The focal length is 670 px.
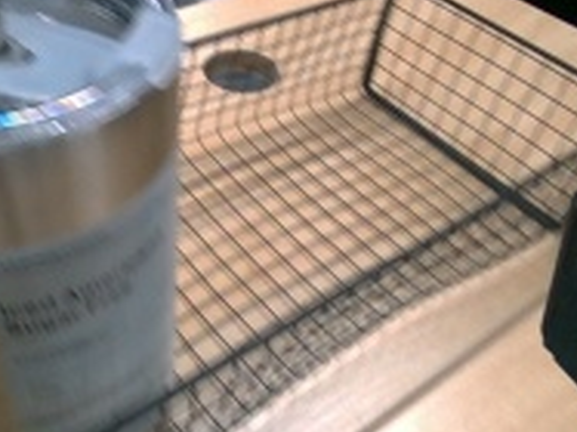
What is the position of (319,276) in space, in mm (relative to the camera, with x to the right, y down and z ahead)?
(14, 29, 334)

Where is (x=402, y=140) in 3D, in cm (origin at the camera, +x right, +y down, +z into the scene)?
(6.7, -4.6, 42.1)

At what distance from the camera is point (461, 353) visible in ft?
1.028

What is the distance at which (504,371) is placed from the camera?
310mm

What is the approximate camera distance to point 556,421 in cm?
29.6

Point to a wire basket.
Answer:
[455, 100]

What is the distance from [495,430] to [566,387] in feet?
0.143

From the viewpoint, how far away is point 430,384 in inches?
11.77

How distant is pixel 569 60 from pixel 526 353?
27.6 cm

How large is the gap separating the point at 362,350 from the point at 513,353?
69 millimetres

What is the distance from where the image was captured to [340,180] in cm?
38.8

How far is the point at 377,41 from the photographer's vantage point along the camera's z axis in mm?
441

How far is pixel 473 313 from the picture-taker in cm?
33.1

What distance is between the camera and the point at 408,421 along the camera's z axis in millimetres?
284
